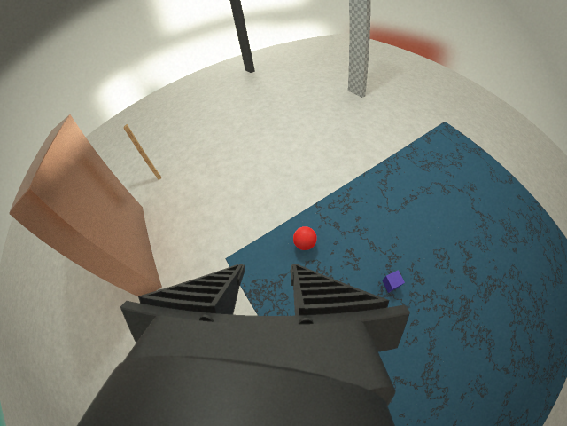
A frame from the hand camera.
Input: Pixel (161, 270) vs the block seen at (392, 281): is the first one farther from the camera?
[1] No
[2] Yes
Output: [2] Yes
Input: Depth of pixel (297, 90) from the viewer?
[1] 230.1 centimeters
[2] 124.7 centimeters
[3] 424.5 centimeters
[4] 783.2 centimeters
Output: [1] 230.1 centimeters
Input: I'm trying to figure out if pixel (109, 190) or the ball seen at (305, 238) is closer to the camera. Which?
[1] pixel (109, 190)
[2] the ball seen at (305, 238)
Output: [2] the ball seen at (305, 238)
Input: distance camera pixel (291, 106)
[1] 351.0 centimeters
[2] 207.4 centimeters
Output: [2] 207.4 centimeters
